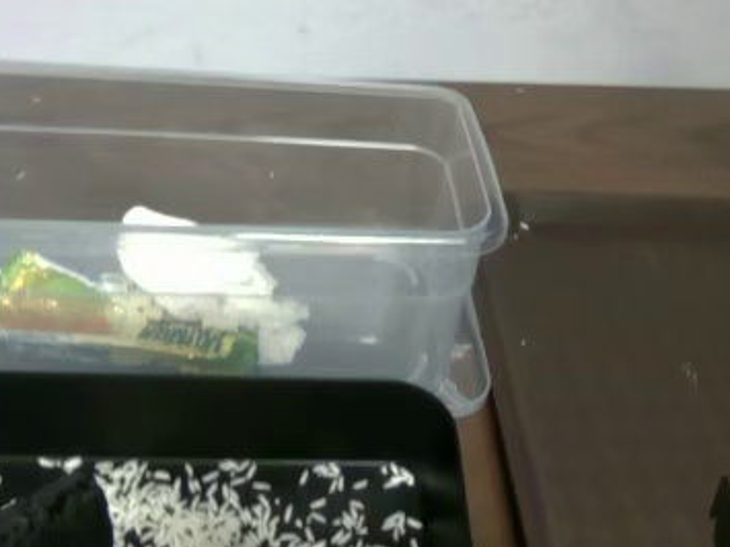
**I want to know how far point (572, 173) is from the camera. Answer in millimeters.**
480 mm

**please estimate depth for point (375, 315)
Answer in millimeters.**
271 mm

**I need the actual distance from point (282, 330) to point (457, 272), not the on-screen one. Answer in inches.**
3.0 in

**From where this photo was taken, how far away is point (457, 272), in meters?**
0.251 m

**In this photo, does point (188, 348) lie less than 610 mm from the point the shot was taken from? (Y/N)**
Y

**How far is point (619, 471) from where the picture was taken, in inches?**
10.9 in

